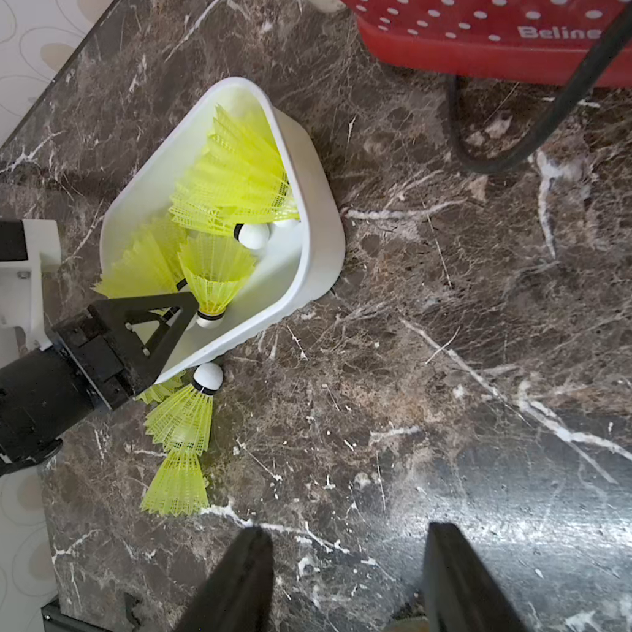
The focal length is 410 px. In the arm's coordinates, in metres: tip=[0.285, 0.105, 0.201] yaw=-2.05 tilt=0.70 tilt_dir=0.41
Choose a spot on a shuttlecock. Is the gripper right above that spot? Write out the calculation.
Shuttlecock: pixel (217, 263)
Where the gripper would land: (521, 386)
Offset right in the image ~ -0.249 m
Offset up in the image ~ 0.076 m
Image right, in the arm's axes = (cos(yaw), sin(yaw)) = (cos(-2.05), sin(-2.05)) = (-0.461, -0.887)
Image up, in the arm's axes = (-sin(yaw), cos(yaw)) = (0.887, -0.461)
Move = offset right * image right + offset up * image up = -0.249 * (-0.461, -0.887) + 0.076 * (0.887, -0.461) = (0.182, 0.186) m
Goal = tip + move = (0.285, 0.105) + (0.182, 0.186) = (0.467, 0.291) m
Distance to move = sqrt(0.182**2 + 0.186**2) = 0.260 m
Lined up (within 0.02 m)? 0.260 >= 0.02, so no
